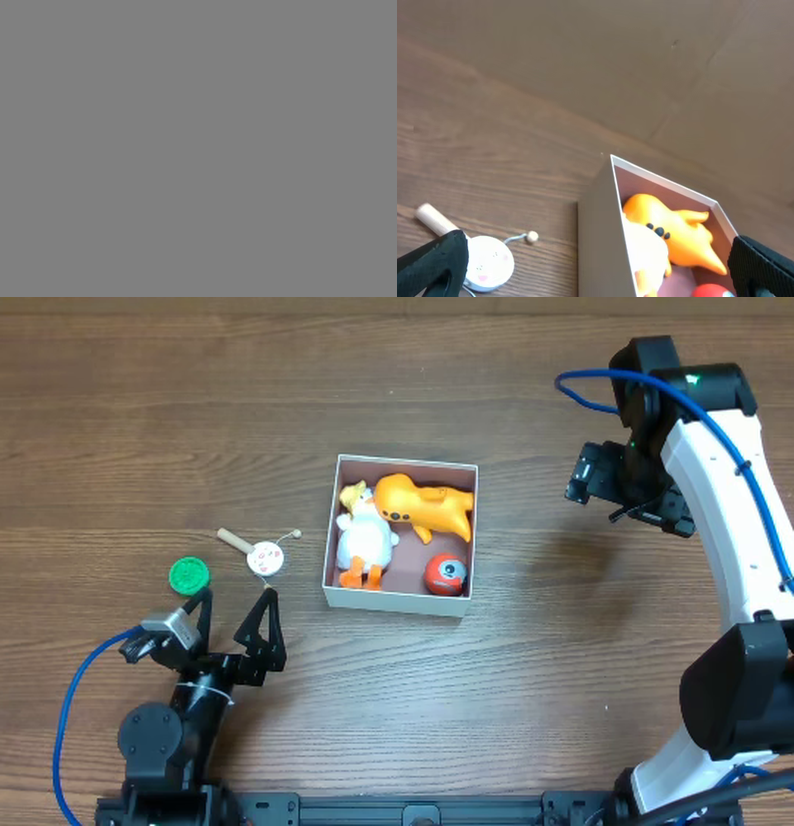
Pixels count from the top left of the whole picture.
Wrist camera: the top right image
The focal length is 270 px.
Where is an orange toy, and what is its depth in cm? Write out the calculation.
Pixel: (673, 235)
Edges: (669, 259), (683, 209)
Apparent size = sqrt((683 - 669)**2 + (259 - 209)**2) = 52 px
True size ~ 7.0 cm
Distance = focal length * true size / apparent size = 270 * 7.0 / 52 = 36.3 cm
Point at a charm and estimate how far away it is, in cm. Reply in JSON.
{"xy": [490, 263], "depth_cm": 23.8}
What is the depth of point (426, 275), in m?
0.073
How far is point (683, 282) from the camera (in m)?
0.366
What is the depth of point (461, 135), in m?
0.368
